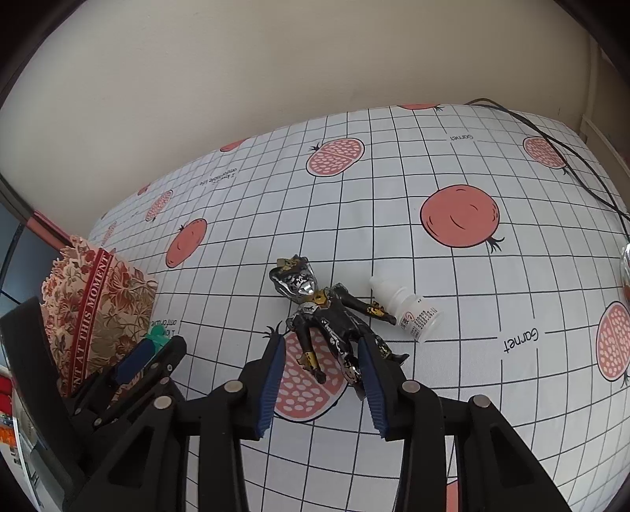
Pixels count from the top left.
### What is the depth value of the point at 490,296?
The depth is 131 millimeters.

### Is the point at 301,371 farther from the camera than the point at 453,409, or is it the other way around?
That would be the point at 301,371.

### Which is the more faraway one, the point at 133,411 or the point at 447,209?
The point at 447,209 lies farther out.

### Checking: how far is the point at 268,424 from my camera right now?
About 74 millimeters from the camera.

